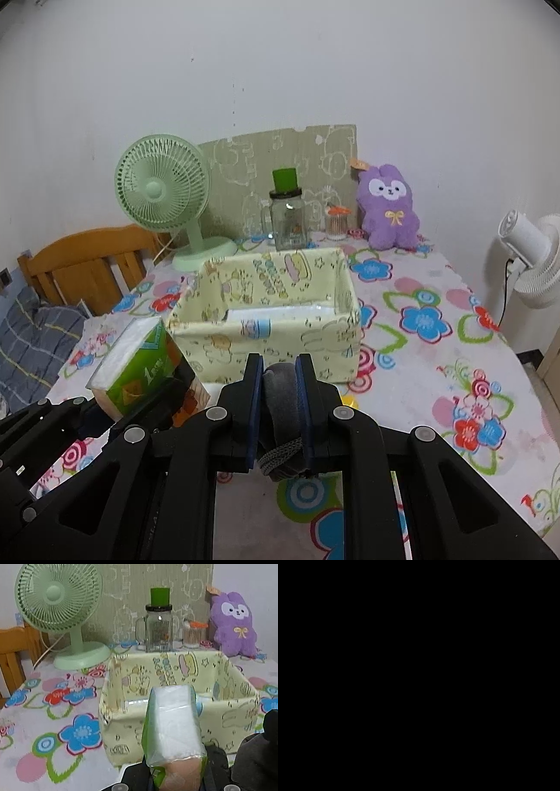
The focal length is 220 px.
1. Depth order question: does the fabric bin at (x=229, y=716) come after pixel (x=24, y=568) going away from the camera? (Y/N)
N
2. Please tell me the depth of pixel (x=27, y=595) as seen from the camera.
42.8 centimetres
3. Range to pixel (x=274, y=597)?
62.7 centimetres
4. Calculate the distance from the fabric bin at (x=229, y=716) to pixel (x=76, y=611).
39.0 centimetres
